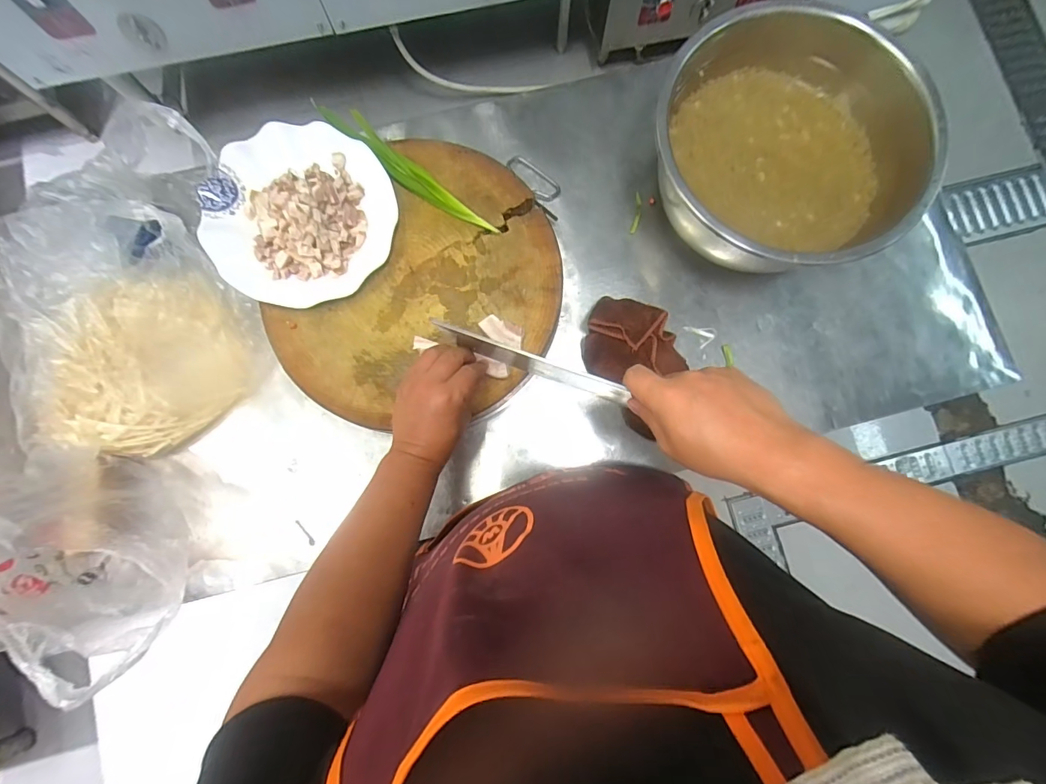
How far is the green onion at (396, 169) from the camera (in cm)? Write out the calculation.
Edge pixels: (314, 104), (500, 231)
Physical size ~ 27.4 cm
Size in pixels = sqrt((500 - 314)**2 + (231 - 104)**2) = 225 px
Focal length ~ 440 px
Depth = focal length * physical size / size in pixels = 440 * 27.4 / 225 = 53.6 cm
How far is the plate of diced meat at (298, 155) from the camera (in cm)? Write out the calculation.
Edge pixels: (201, 214), (398, 214)
Physical size ~ 23.3 cm
Size in pixels = 398 - 201 = 197 px
Depth = focal length * physical size / size in pixels = 440 * 23.3 / 197 = 52.0 cm
